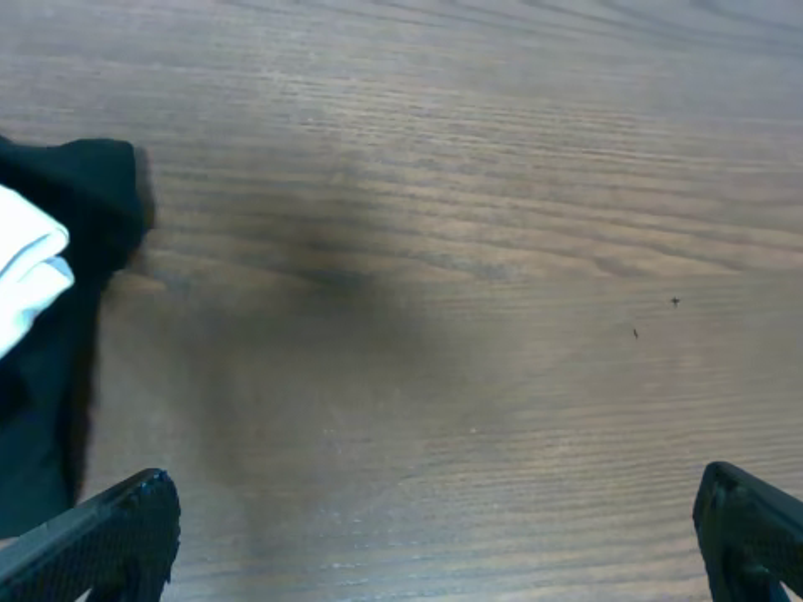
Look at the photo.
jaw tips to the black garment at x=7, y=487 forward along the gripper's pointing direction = 7.6 cm
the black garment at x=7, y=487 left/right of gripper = Left
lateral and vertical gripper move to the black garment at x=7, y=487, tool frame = Left: 15.3 cm / down: 7.6 cm
